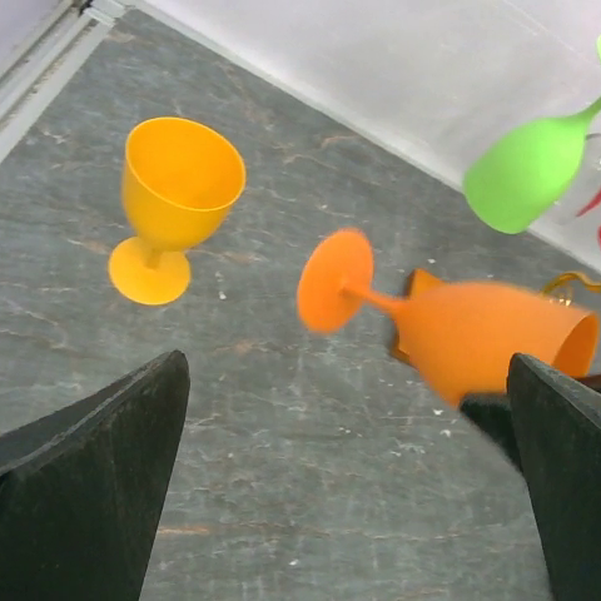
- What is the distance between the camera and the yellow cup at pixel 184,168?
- 43.8 centimetres
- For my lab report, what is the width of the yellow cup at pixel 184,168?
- 7.3 centimetres
